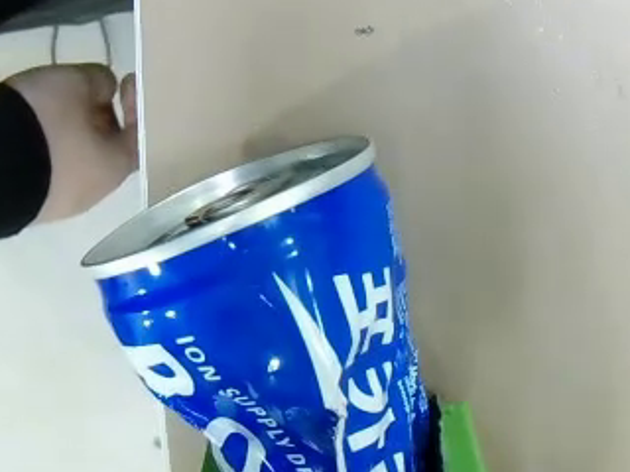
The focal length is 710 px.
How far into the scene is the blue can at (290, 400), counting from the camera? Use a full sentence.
The range from the camera to the blue can at (290, 400) is 4.0 inches.
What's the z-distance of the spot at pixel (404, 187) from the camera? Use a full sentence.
Along the camera's viewing axis, the spot at pixel (404, 187) is 5.5 inches out.
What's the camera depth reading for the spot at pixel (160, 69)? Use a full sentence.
From the lens, the spot at pixel (160, 69) is about 5.5 inches away.
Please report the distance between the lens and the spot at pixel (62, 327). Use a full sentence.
The spot at pixel (62, 327) has a depth from the camera of 46.3 inches.
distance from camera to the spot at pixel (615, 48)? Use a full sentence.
The spot at pixel (615, 48) sits 5.0 inches from the camera.
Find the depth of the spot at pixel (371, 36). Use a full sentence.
The z-distance from the camera to the spot at pixel (371, 36) is 5.2 inches.
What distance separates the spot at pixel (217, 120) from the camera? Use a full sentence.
The image puts the spot at pixel (217, 120) at a depth of 5.6 inches.
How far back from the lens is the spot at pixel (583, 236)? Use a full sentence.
Seen from the camera, the spot at pixel (583, 236) lies at a depth of 5.4 inches.
